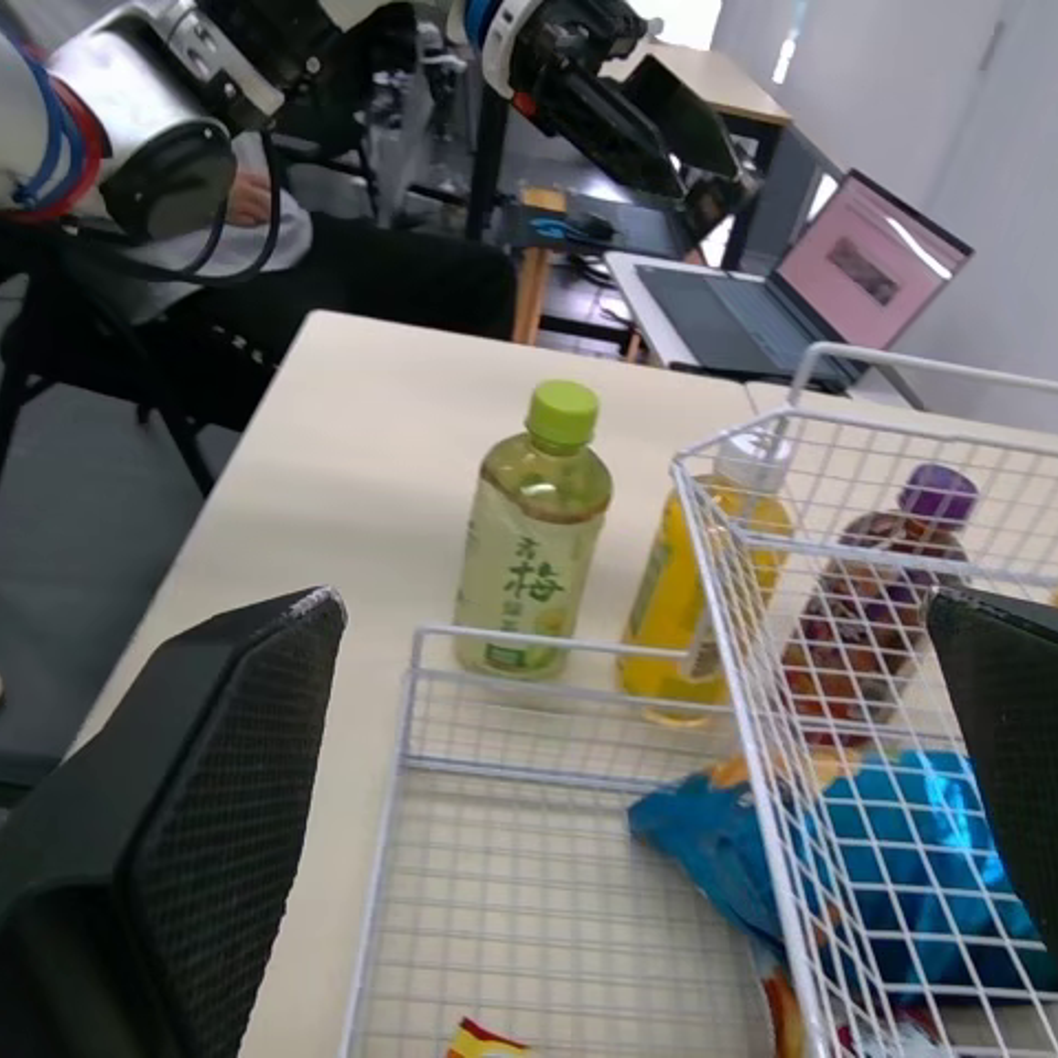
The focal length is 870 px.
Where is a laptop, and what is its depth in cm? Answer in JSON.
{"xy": [871, 258], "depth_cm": 116.8}
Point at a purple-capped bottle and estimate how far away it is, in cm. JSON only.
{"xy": [882, 618], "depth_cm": 38.0}
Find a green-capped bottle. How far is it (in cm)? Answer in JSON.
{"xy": [543, 486], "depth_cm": 36.4}
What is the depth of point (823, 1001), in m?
0.143
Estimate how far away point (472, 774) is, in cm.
37.8
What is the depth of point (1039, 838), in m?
0.080
